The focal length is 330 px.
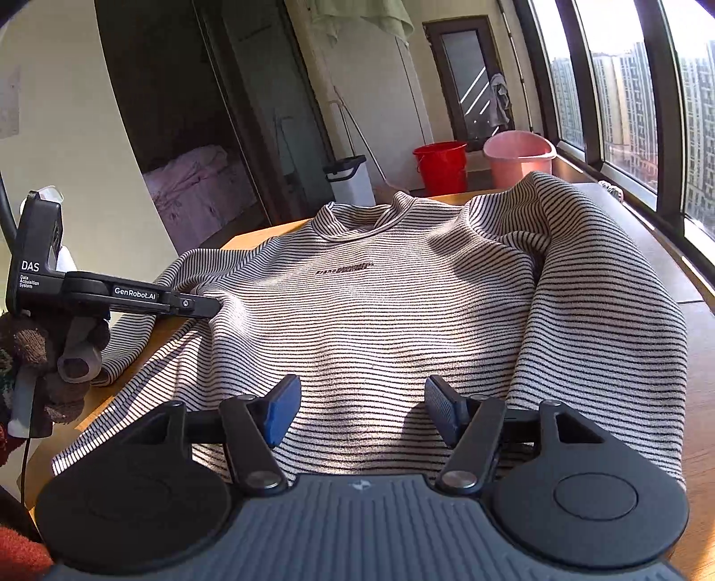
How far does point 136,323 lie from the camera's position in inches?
12.80

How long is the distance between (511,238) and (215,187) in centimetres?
200.3

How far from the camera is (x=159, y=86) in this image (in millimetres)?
1219

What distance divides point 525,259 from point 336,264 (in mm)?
181

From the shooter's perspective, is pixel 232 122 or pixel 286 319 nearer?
pixel 286 319

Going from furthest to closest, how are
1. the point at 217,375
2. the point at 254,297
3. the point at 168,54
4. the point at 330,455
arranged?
1. the point at 168,54
2. the point at 254,297
3. the point at 217,375
4. the point at 330,455

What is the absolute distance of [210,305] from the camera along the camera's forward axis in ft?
0.91

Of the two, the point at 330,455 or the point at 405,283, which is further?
the point at 405,283

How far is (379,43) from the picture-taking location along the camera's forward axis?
5.399 ft

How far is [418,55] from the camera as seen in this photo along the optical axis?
1686 mm

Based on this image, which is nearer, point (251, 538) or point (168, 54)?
point (251, 538)

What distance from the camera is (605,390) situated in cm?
12.9

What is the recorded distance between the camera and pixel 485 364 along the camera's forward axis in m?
0.17

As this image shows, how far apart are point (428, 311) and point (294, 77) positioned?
2238 millimetres

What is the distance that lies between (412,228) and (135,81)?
5.774ft

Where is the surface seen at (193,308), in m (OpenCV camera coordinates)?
(-0.142, 0.003, 0.254)

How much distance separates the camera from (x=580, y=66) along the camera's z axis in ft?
3.22

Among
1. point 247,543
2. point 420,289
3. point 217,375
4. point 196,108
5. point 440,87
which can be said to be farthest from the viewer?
point 440,87

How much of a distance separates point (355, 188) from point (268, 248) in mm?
1514

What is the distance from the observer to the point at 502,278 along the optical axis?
0.22m

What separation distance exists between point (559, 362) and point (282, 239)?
1.091 feet

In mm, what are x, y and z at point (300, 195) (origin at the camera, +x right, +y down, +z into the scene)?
(-410, -705, 2058)

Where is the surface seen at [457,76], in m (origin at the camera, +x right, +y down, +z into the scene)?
(0.608, -1.479, 1.734)
